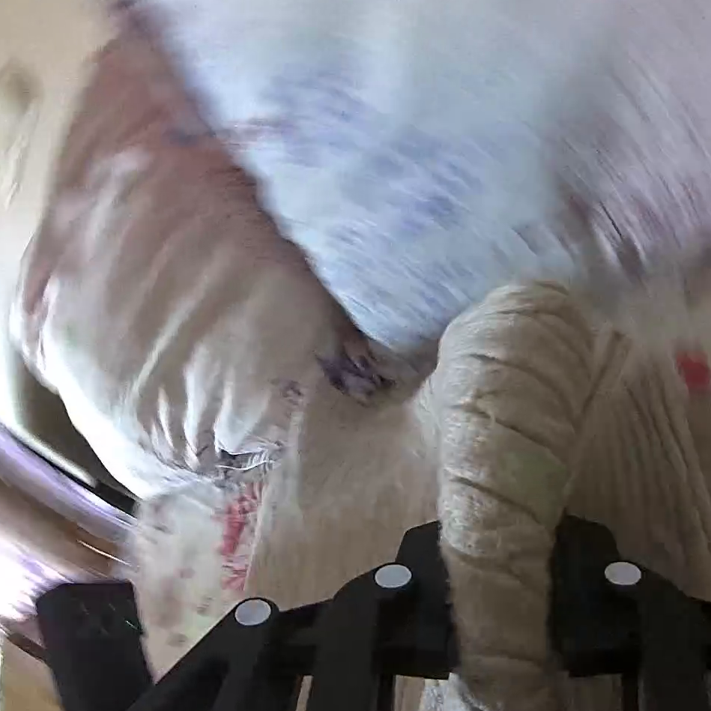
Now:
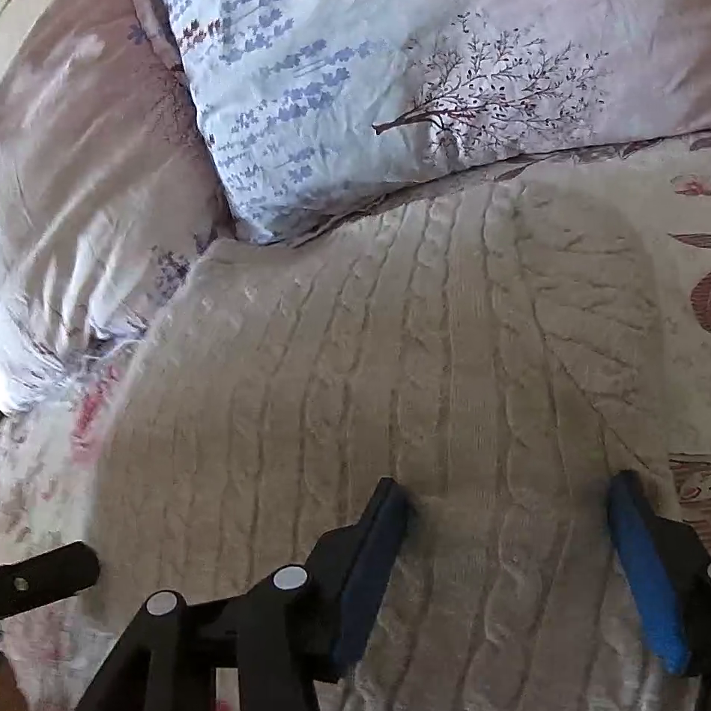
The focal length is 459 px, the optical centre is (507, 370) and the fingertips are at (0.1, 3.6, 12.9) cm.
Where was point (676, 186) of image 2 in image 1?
out of view
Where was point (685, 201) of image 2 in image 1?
out of view
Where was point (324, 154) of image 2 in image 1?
[463, 276]
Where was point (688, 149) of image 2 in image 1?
out of view
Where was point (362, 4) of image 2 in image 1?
[472, 74]
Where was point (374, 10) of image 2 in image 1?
[491, 80]
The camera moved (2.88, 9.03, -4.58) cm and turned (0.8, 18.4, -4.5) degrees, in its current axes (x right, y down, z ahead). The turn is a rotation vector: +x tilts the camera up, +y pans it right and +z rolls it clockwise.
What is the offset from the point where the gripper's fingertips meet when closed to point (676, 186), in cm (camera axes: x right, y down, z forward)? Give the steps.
In image 1: out of view, so can't triangulate
Depth: about 23.1 cm
Right of the camera: about 9.5 cm
Down from the camera: about -10.4 cm
Offset = (right, down, depth) - fingertips = (9.5, -10.4, 23.1) - (0.1, 3.6, 12.9) = (9.4, -14.0, 10.2) cm
Would the fingertips close on that exact spot? no
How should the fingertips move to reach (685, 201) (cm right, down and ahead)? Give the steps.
In image 1: out of view, so can't triangulate
Depth: about 22.1 cm
Right of the camera: about 9.5 cm
Down from the camera: about -9.1 cm
Offset = (right, down, depth) - fingertips = (9.5, -9.1, 22.1) - (0.1, 3.6, 12.9) = (9.4, -12.7, 9.2) cm
Would the fingertips close on that exact spot? no
